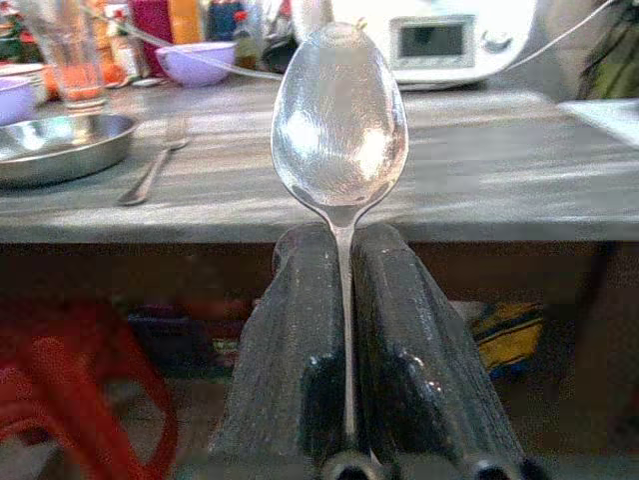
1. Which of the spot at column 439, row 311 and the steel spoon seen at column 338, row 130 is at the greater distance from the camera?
The steel spoon seen at column 338, row 130.
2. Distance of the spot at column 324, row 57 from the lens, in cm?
~12.4 cm.
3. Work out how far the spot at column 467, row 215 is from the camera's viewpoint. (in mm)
~260 mm.
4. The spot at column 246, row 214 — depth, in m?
~0.279 m.
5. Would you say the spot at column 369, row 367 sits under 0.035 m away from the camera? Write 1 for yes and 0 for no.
0
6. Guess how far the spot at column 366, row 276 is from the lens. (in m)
~0.074 m.
